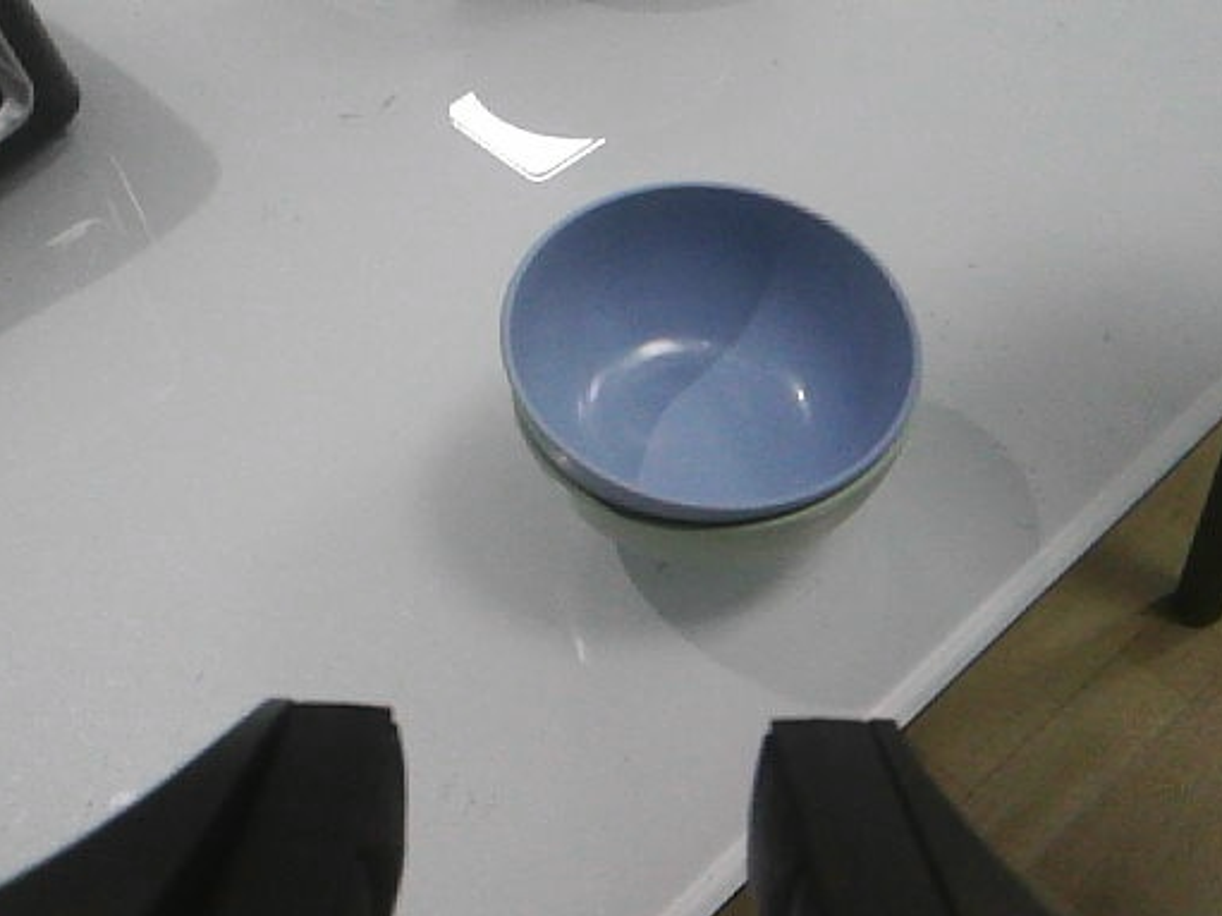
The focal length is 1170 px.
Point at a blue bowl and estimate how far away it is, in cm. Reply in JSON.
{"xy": [711, 352], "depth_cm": 43.4}
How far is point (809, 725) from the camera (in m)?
0.114
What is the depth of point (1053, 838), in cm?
107.9
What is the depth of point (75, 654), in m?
0.416
